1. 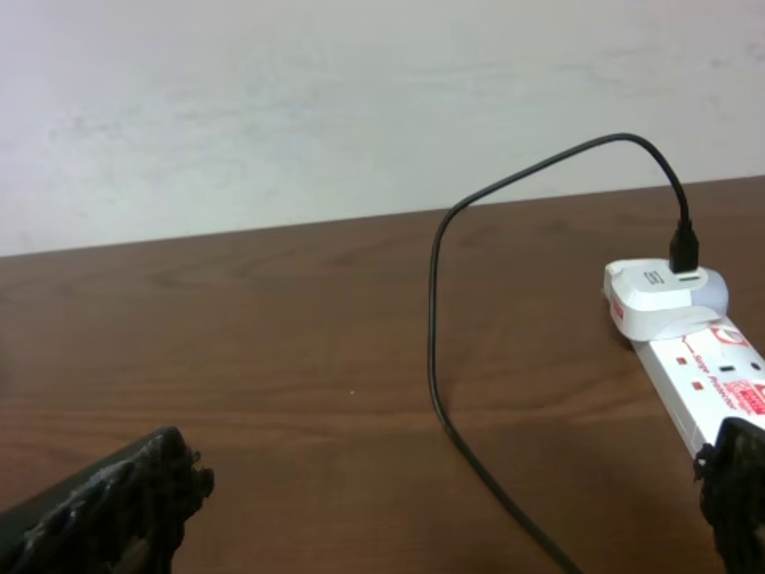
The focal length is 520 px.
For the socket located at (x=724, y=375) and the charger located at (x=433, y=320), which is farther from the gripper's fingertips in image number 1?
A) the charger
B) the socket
A
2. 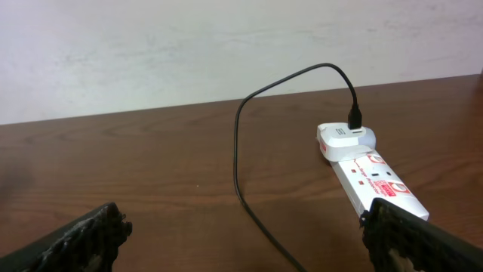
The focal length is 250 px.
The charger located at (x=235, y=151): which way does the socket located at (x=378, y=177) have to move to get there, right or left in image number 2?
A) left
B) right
A
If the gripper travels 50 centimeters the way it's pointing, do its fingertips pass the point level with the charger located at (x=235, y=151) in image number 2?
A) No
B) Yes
B
